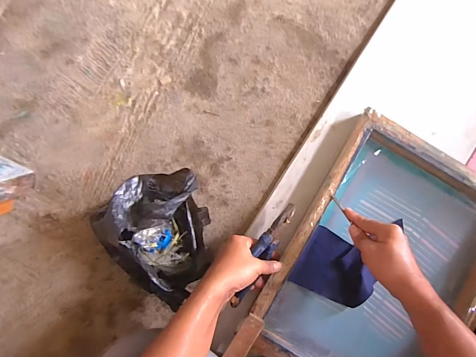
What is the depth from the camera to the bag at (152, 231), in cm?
50.9
